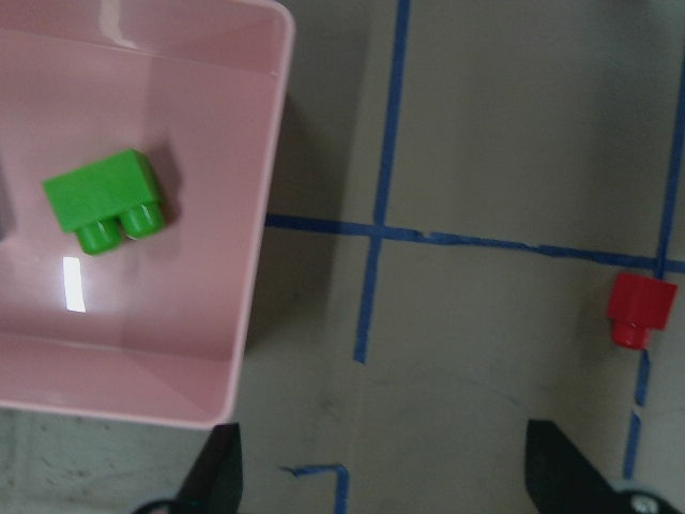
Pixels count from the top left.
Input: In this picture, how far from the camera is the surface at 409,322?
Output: The surface at 409,322 sits about 38.8 cm away.
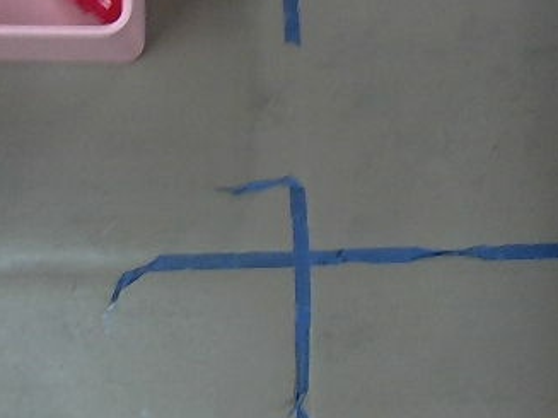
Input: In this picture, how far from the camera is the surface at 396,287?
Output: The surface at 396,287 sits about 48.5 cm away.
